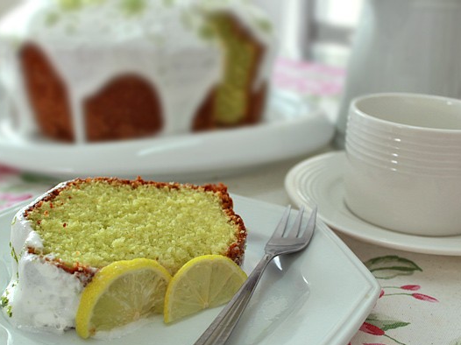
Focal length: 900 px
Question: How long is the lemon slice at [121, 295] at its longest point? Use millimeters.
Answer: 55 mm

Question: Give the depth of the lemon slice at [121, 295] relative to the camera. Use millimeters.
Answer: 470 mm

